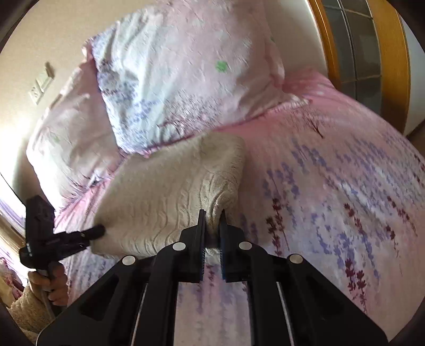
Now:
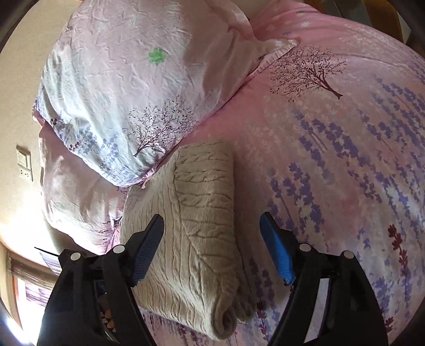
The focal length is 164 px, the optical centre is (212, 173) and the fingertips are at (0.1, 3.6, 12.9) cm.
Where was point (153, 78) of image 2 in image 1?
[211, 78]
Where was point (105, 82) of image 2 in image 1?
[176, 60]
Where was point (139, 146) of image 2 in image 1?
[167, 120]
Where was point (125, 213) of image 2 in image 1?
[121, 171]
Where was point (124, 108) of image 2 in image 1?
[177, 86]
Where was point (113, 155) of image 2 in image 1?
[141, 116]
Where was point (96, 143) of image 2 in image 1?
[132, 99]
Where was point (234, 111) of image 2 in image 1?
[250, 127]
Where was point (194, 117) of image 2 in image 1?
[221, 120]
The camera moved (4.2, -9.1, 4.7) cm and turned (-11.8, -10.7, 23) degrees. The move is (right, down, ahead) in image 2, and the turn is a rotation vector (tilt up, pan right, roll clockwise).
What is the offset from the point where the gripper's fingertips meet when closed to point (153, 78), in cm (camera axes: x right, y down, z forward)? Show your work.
In image 1: (211, 78)
Lens distortion: large, but it has little effect on this depth
With the camera's turn undone = (211, 78) rotated by (11.8, 10.7, -23) degrees = (193, 31)
Parallax in y = 31 - 78 = -47 px
Pixels from centre = 31 - 173 = -142 px
Depth = (focal length * move down - pixels from centre * move ahead) / parallax = (164 * (-9.1) - (-142) * 4.7) / (-47) = (-1492.4 - (-667.4)) / (-47) = -825 / (-47) = 17.6 cm
Right of the camera ~ -7.5 cm
Down from the camera ~ -12.2 cm
Offset = (right, down, depth) - fingertips = (-7.5, -12.2, 17.6) - (0.1, 3.6, 12.9) = (-7.6, -15.8, 4.7) cm
Is that point where the fingertips would close? no
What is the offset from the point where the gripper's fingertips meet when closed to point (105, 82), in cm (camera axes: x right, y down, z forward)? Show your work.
In image 1: (176, 60)
Lens distortion: large, but it has little effect on this depth
With the camera's turn undone = (176, 60) rotated by (11.8, 10.7, -23) degrees = (150, 32)
Parallax in y = 32 - 82 = -50 px
Pixels from centre = 32 - 173 = -141 px
Depth = (focal length * move down - pixels from centre * move ahead) / parallax = (164 * (-9.1) - (-141) * 4.7) / (-50) = (-1492.4 - (-662.7)) / (-50) = -829.7 / (-50) = 16.6 cm
Right of the camera ~ -14.9 cm
Down from the camera ~ -12.7 cm
Offset = (right, down, depth) - fingertips = (-14.9, -12.7, 16.6) - (0.1, 3.6, 12.9) = (-15.0, -16.3, 3.7) cm
Is that point where the fingertips would close? no
